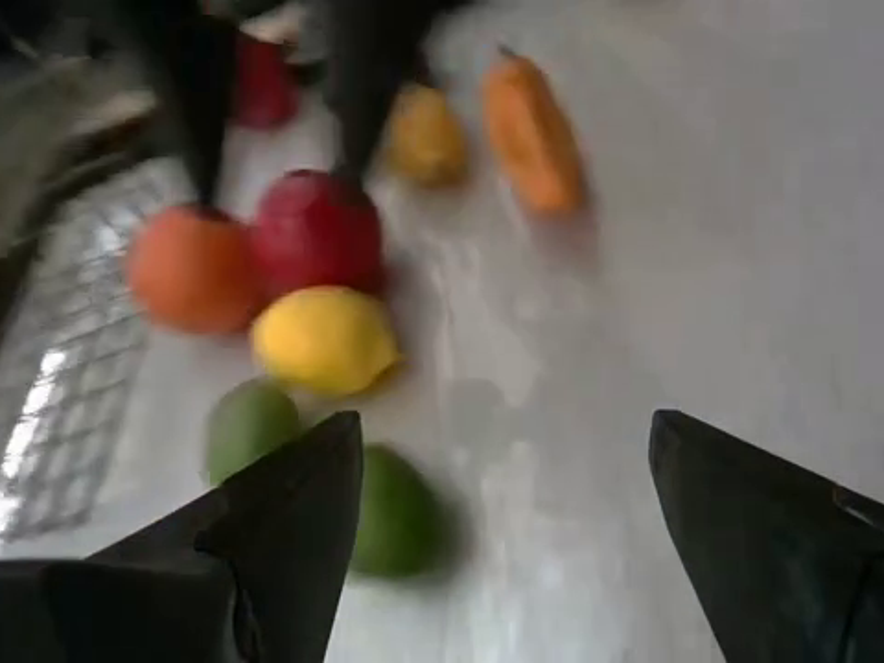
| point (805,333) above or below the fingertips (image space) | above |
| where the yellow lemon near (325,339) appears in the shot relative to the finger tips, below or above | above |
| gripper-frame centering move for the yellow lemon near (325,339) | left: 65 millimeters, down: 33 millimeters |
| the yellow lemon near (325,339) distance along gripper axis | 145 millimeters |
